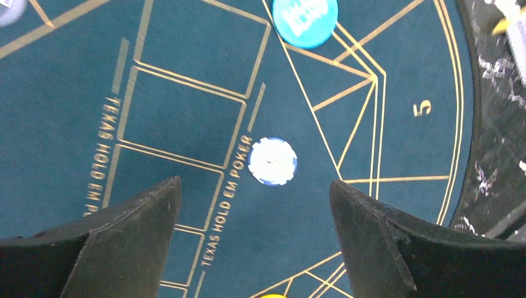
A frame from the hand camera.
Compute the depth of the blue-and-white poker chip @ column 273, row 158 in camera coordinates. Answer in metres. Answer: 0.234 m
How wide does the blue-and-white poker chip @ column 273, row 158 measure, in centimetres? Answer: 4.4 cm
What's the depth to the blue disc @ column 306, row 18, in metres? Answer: 0.202 m
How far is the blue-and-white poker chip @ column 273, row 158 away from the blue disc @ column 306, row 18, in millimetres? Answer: 114 mm
